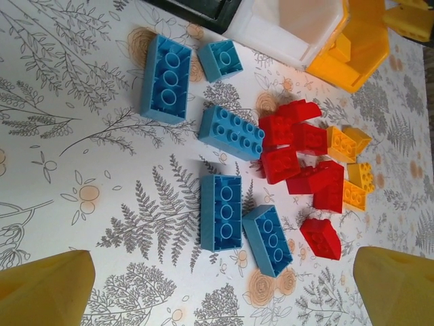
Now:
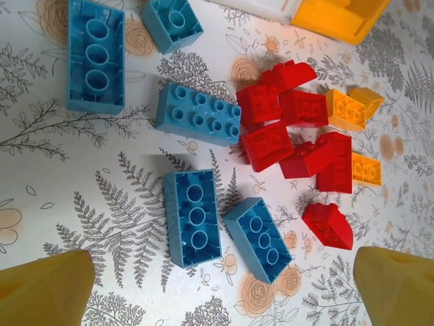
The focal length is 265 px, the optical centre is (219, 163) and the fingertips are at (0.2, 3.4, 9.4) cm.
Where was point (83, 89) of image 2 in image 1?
[154, 102]
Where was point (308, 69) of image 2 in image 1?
[316, 108]
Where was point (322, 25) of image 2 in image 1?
[328, 75]
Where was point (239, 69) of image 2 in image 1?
[262, 101]
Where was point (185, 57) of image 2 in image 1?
[224, 86]
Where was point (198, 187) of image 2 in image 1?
[229, 189]
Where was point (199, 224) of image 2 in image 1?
[227, 218]
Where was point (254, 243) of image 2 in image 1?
[265, 241]
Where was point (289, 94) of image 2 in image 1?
[299, 126]
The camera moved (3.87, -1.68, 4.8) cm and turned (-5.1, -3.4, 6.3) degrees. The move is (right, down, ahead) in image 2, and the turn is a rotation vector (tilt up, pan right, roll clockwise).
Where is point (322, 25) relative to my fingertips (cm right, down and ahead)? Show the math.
In image 1: (328, 75)
Lens distortion: small
Without the rotation = (328, 75) rotated by (5.1, 3.4, -6.3) degrees = (339, 32)
Shift in x = 339 - 322 = 17 px
Pixels from centre = 339 - 219 = 120 px
Depth = (focal length * move right - pixels from centre * move ahead) / shift = (265 * 3.87 - 120 * 4.8) / 17 = (1025.55 - 576) / 17 = 449.55 / 17 = 26.4 cm
Right of the camera: about 10.4 cm
Down from the camera: about -13.9 cm
From the fingertips = (right, down, depth) - fingertips = (10.4, -13.9, 26.4) - (0.2, 3.4, 9.4) = (10.2, -17.3, 17.0) cm
Between the fingers? no
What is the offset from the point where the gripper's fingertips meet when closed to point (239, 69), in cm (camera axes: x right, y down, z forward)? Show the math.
In image 1: (262, 101)
Lens distortion: small
Without the rotation = (262, 101) rotated by (5.1, 3.4, -6.3) degrees = (271, 69)
Shift in x = 271 - 239 = 32 px
Pixels from centre = 271 - 219 = 52 px
Depth = (focal length * move right - pixels from centre * move ahead) / shift = (265 * 3.87 - 52 * 4.8) / 32 = (1025.55 - 249.6) / 32 = 775.95 / 32 = 24.2 cm
Right of the camera = (x - centre x) * depth / focal length = (239 - 219) * 24.2 / 265 = 1.8 cm
Down from the camera = (y - centre y) * depth / focal length = (69 - 163) * 24.2 / 265 = -8.6 cm
From the fingertips = (right, down, depth) - fingertips = (1.8, -8.6, 24.2) - (0.2, 3.4, 9.4) = (1.6, -12.0, 14.8) cm
Between the fingers? no
